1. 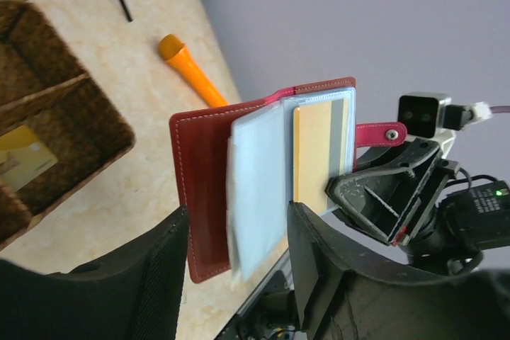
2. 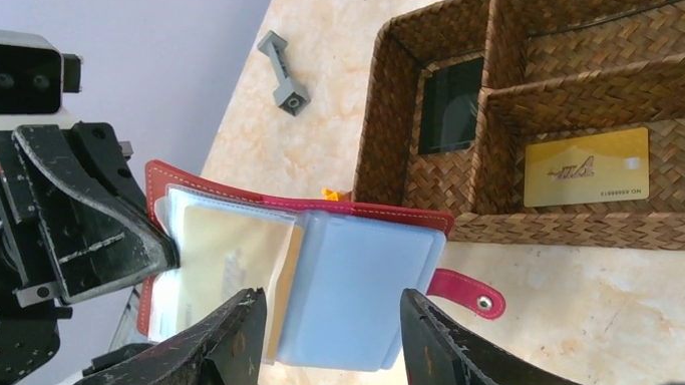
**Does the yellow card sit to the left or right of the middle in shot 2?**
right

